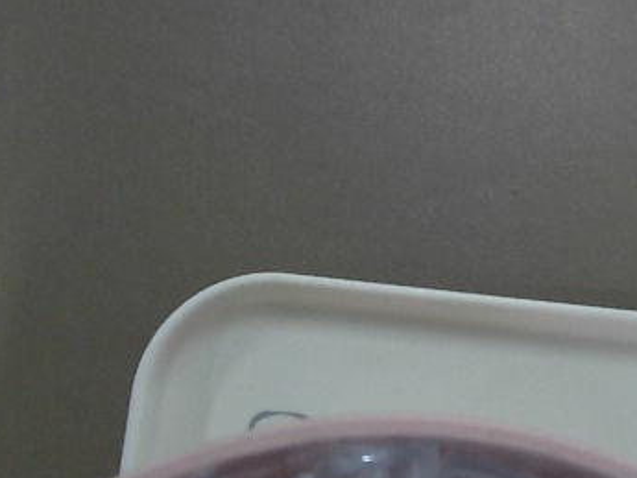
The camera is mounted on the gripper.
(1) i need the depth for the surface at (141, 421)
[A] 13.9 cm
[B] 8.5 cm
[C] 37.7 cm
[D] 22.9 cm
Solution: D
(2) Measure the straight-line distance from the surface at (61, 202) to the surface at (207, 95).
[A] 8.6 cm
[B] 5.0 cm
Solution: B
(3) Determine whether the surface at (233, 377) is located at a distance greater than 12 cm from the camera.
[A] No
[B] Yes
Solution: B
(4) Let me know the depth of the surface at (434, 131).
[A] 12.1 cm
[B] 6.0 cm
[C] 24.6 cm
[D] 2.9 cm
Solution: C
